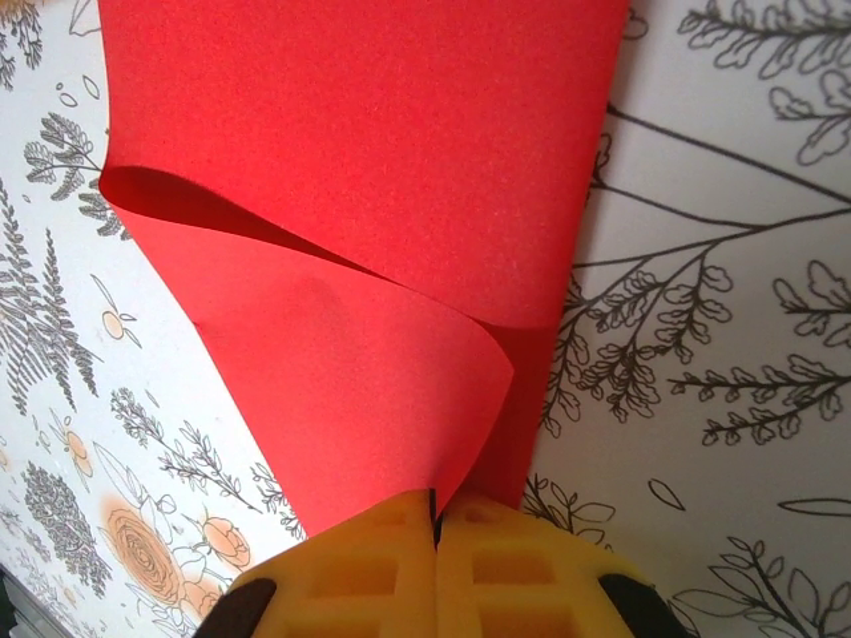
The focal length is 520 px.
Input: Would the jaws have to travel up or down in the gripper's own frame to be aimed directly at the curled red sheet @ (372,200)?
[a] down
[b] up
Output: [b]
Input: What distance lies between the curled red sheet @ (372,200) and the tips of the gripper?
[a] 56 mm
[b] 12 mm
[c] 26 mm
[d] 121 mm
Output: [a]
